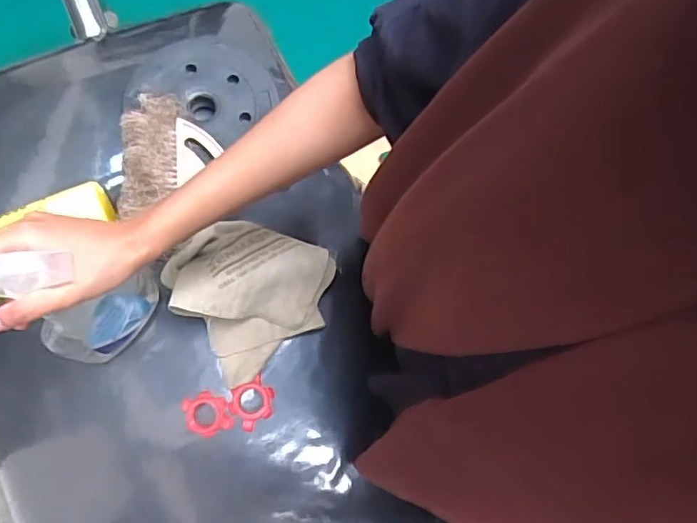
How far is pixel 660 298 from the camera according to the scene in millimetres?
178

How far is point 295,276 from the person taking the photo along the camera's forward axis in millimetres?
534

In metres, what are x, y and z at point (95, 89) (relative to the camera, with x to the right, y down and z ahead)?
(-0.329, -0.222, 0.709)

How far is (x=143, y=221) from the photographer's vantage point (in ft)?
1.309

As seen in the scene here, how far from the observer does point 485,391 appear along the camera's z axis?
267 mm

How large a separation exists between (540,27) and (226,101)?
47.4 cm

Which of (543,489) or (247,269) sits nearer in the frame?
(543,489)

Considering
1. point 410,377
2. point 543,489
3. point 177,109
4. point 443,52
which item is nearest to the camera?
point 543,489

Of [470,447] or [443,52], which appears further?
[443,52]

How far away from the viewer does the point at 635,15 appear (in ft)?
0.545

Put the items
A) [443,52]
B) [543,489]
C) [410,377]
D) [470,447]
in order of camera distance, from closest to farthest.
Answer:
[543,489] → [470,447] → [443,52] → [410,377]

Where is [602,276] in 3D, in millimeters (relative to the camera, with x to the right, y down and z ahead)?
(82, 5, 193)

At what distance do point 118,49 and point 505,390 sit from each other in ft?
2.219

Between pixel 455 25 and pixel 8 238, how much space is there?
0.997ft

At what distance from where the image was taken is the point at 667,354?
0.578ft

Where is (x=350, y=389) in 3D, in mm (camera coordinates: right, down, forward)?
(0, 122, 547)

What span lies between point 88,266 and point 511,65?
291mm

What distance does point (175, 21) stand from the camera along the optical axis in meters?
0.740

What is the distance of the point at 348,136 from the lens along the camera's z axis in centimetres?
39.3

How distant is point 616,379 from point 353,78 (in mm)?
258

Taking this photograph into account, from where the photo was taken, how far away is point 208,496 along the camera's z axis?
1.808 feet

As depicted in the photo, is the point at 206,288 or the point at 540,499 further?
the point at 206,288

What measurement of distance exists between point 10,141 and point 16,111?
4.6 centimetres
